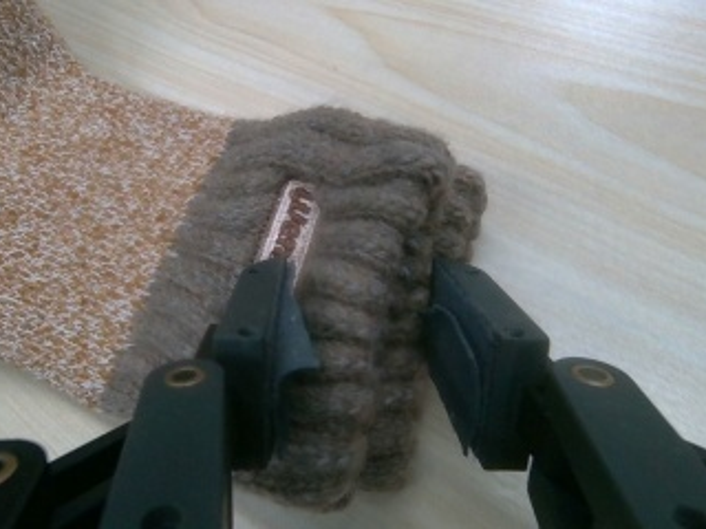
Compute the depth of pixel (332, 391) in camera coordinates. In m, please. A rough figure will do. 0.08 meters.
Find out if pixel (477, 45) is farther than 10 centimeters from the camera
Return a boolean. True
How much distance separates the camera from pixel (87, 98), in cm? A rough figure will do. 17 centimeters.
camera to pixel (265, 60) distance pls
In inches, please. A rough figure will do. 6 inches.
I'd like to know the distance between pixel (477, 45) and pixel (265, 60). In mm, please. 70 millimeters.
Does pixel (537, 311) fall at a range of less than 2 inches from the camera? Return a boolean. False
